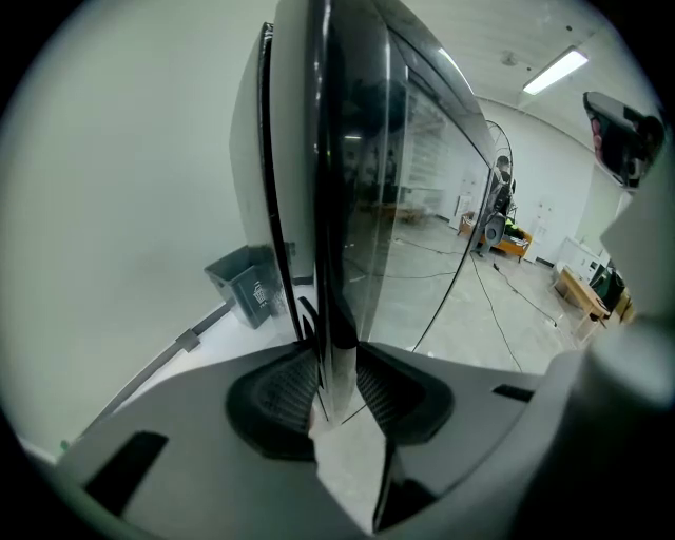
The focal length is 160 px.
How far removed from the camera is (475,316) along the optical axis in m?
1.148

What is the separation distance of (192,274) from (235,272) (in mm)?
183

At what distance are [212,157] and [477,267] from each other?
108.78 inches

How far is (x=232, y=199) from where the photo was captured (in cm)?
53.3

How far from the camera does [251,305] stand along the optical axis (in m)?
0.570

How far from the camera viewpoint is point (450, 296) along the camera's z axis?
1.338 meters

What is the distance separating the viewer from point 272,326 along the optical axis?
0.649m

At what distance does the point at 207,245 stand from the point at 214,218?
0.105m

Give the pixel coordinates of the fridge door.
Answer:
(359, 210)

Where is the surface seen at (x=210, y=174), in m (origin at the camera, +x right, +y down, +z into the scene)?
(-0.441, -0.317, 0.410)

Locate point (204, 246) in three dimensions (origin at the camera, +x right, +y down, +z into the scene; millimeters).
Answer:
(-508, -77, 491)

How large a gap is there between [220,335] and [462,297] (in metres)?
1.911

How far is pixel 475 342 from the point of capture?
0.949 metres

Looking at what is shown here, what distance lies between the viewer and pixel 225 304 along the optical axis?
671 millimetres

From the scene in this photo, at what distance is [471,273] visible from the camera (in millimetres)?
1674
